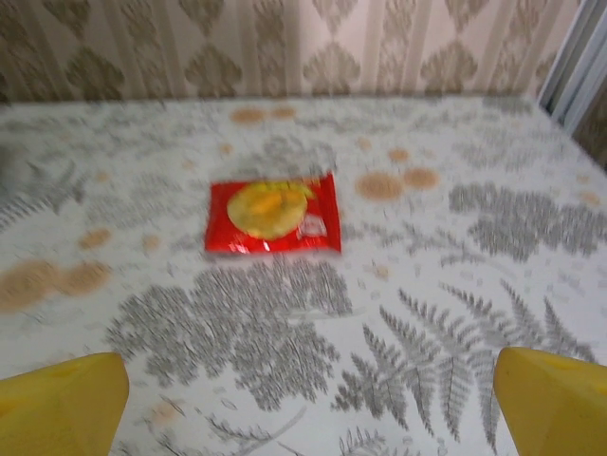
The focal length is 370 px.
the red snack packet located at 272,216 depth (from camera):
27.8 cm
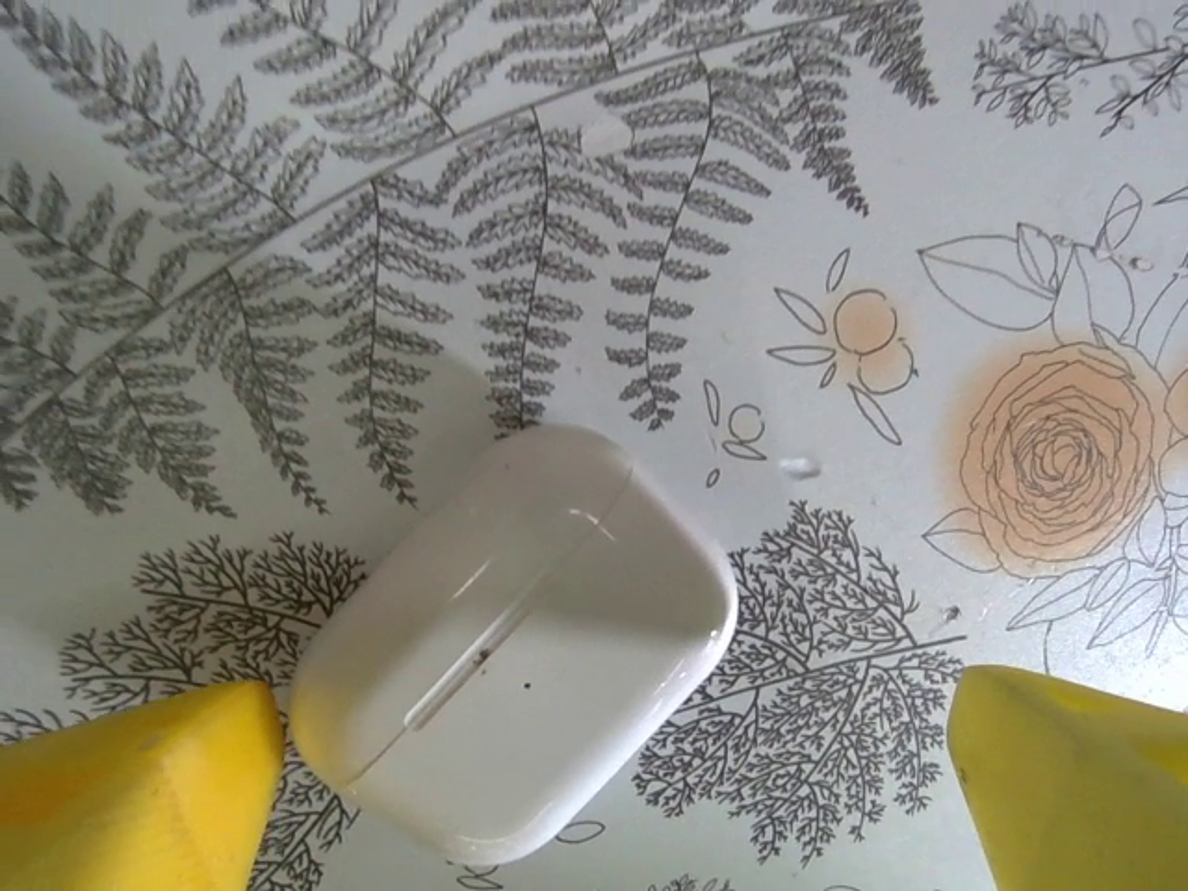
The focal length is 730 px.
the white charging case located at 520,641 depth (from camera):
9.4 cm
